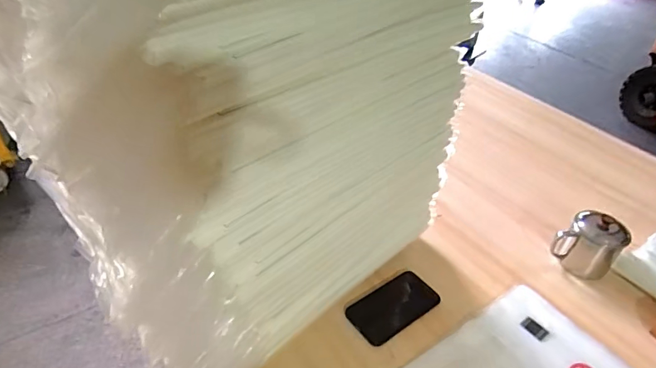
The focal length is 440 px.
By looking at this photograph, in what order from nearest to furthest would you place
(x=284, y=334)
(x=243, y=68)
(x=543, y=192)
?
(x=243, y=68) → (x=284, y=334) → (x=543, y=192)

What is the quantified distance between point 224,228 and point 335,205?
148 mm

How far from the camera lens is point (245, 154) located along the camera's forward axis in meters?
0.338

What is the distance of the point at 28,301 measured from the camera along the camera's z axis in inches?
63.34

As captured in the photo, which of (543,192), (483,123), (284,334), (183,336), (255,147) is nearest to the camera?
(255,147)

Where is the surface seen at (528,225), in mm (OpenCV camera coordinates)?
(408, 85, 886)

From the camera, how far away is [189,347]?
0.411m

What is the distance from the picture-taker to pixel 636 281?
0.746 m

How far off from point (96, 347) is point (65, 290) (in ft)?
1.064

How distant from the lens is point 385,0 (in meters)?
0.356

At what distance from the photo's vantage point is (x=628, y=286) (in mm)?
749

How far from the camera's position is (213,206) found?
0.342 meters

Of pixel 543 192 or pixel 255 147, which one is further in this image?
pixel 543 192

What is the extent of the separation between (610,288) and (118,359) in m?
1.420

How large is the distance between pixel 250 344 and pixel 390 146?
11.01 inches

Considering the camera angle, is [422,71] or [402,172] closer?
[422,71]

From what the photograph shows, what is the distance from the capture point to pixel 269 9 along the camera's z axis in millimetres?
278

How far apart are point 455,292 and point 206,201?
0.519 m

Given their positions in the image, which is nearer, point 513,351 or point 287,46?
point 287,46

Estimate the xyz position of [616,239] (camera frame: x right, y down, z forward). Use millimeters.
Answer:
(487, 93, 735)

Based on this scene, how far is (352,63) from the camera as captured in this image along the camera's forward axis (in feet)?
1.220

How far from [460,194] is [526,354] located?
369 mm

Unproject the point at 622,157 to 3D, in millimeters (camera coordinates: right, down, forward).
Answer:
(684, -61, 1014)
